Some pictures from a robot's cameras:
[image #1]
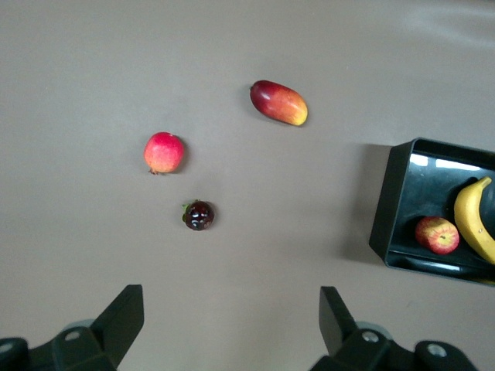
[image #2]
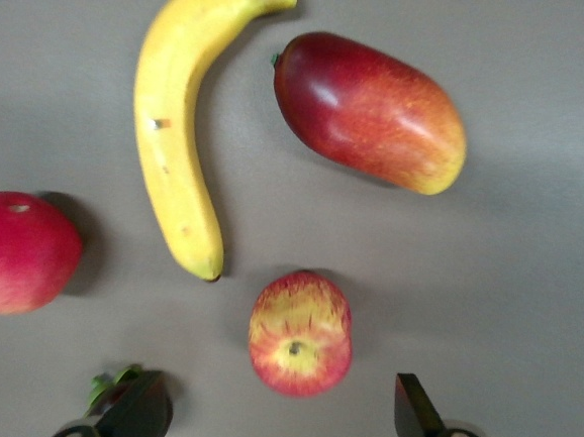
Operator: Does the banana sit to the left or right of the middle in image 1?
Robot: Right.
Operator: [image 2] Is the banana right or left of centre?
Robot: Left.
